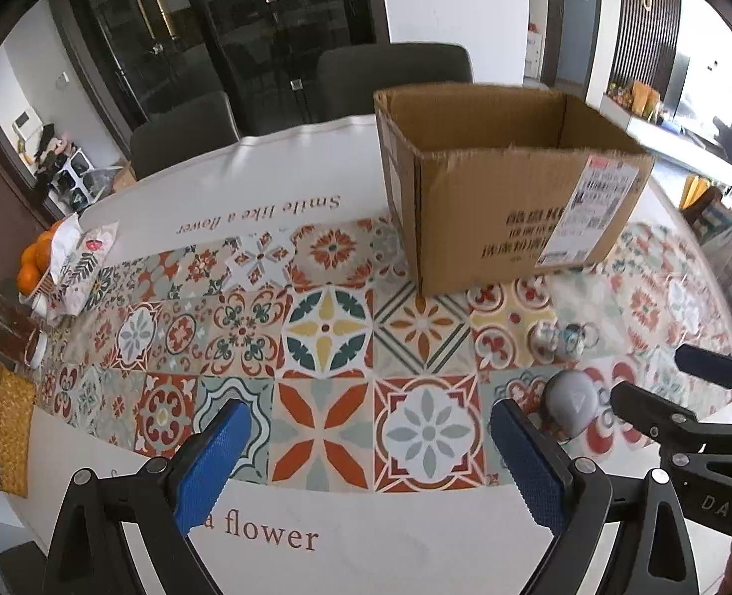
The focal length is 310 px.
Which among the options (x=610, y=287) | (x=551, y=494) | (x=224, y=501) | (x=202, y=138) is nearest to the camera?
(x=551, y=494)

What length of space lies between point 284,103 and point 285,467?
1.588 metres

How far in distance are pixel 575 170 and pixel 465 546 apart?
0.974ft

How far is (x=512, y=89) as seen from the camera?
24.2 cm

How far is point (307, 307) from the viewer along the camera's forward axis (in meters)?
0.305

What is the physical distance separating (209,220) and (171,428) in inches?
11.94

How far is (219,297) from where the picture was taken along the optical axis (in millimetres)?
332

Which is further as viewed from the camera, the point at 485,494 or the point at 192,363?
the point at 192,363

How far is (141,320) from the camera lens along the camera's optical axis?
0.337 metres

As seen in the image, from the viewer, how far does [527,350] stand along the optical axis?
9.81 inches

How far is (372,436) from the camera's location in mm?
231

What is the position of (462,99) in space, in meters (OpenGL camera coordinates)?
(0.097, 0.203, -0.254)

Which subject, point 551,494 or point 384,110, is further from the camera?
point 384,110

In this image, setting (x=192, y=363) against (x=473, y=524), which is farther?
(x=192, y=363)

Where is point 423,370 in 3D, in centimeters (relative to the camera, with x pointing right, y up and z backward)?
(5.0, -6.2, -25.6)

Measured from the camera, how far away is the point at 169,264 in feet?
1.257

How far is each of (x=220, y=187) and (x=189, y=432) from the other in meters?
0.396

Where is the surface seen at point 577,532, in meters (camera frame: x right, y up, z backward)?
(0.046, -0.049, -0.039)

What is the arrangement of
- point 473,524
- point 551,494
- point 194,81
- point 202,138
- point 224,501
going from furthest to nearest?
point 194,81 → point 202,138 → point 224,501 → point 473,524 → point 551,494

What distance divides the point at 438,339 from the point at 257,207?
313 mm

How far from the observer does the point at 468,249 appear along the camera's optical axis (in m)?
0.231

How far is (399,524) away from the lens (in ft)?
0.624
